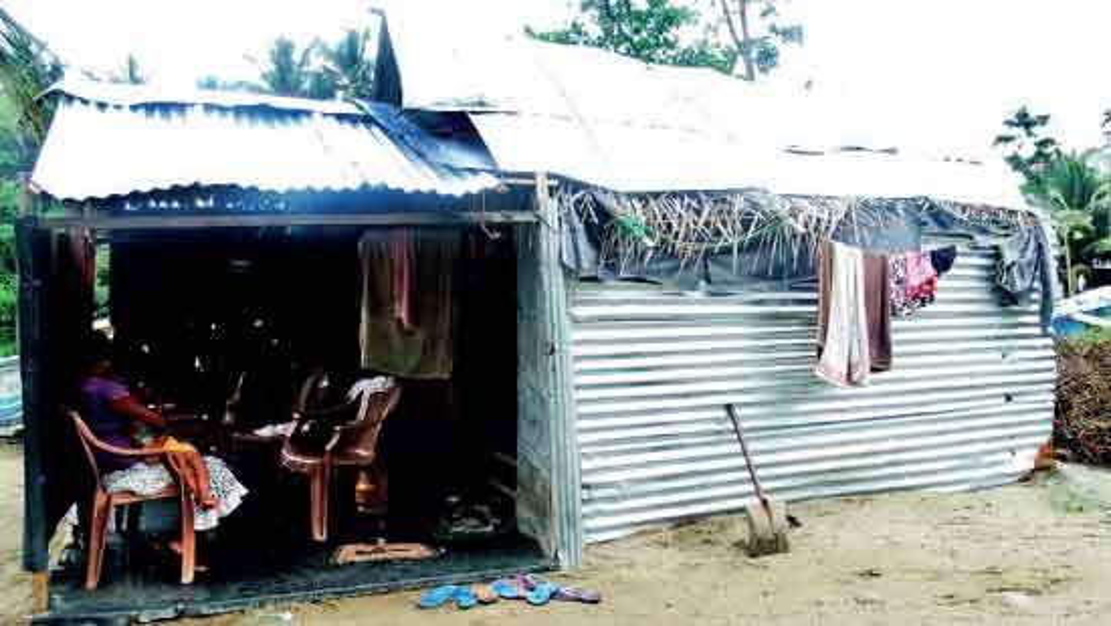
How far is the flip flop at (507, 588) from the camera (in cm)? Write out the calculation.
Edge pixels: (491, 589), (523, 589)
Actual size ~ 18.1 cm
Size in pixels = 523 - 491 = 32 px
Focal length ~ 910 px
Depth = focal length * actual size / size in pixels = 910 * 18.1 / 32 = 514.7 cm
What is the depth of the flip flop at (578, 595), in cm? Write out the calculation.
Edge pixels: (554, 592), (602, 598)
Actual size ~ 27.1 cm
Size in pixels = sqrt((602 - 554)**2 + (598 - 592)**2) = 48 px
Depth = focal length * actual size / size in pixels = 910 * 27.1 / 48 = 513.8 cm
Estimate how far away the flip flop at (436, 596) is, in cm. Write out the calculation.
Edge pixels: (418, 600), (453, 593)
Actual size ~ 20.3 cm
Size in pixels = sqrt((453 - 418)**2 + (600 - 593)**2) = 36 px
Depth = focal length * actual size / size in pixels = 910 * 20.3 / 36 = 513.1 cm
